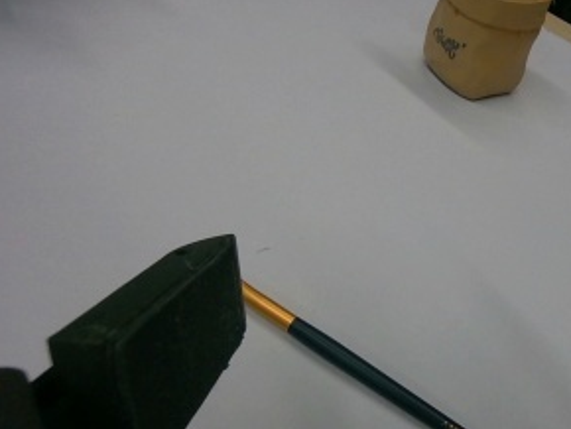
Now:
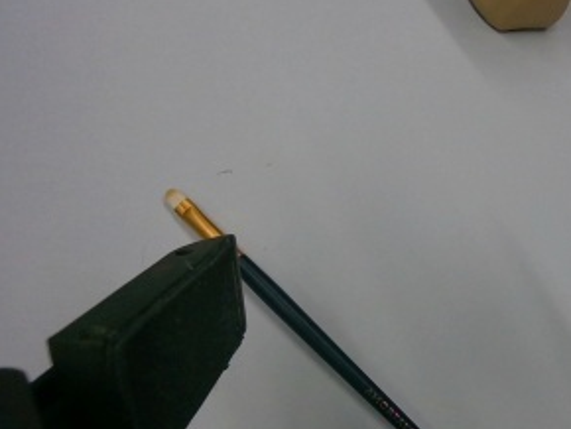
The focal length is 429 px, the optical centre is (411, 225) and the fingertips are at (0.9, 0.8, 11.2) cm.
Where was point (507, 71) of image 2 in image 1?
[487, 131]
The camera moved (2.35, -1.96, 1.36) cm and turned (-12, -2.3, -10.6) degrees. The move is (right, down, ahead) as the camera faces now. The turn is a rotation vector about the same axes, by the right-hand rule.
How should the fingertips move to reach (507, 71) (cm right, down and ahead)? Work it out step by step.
In image 1: (487, 131)
Lens distortion: small
Without the rotation = (487, 131) rotated by (12, 2.3, 10.6) degrees = (537, 49)
Disparity in x = 537 − 507 = 30 px
Pixels from centre = 537 − 411 = 126 px
Depth = (focal length × move right − pixels from centre × move ahead) / disparity = (429 × 2.35 − 126 × 1.36) / 30 = (1008.15 − 171.36) / 30 = 836.79 / 30 = 27.9 cm
Right of the camera = (x − centre x) × depth / focal length = (507 − 411) × 27.9 / 429 = 6.2 cm
Down from the camera = (y − centre y) × depth / focal length = (71 − 225) × 27.9 / 429 = -10.0 cm
From the fingertips = (right, down, depth) − fingertips = (6.2, -10.0, 27.9) − (0.9, 0.8, 11.2) = (5.3, -10.8, 16.7) cm
Would closing now pinch that exact spot? no
